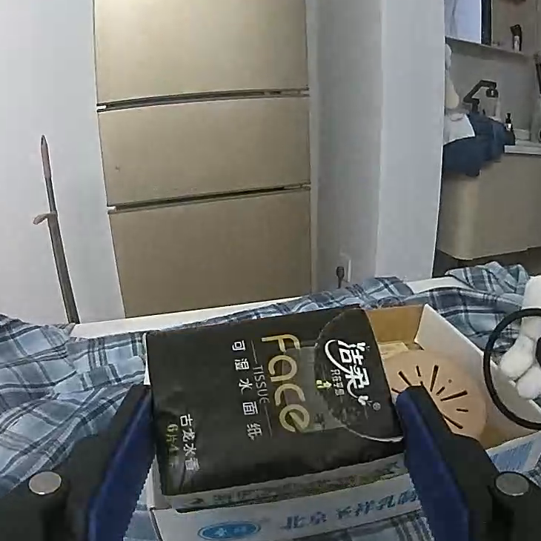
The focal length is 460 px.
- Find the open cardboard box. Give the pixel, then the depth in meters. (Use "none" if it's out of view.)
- x=516, y=445, 0.231 meters
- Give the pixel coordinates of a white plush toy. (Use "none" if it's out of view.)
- x=528, y=359
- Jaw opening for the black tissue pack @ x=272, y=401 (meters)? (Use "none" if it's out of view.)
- 0.062 meters
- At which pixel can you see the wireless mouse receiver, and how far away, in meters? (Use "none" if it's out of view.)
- none
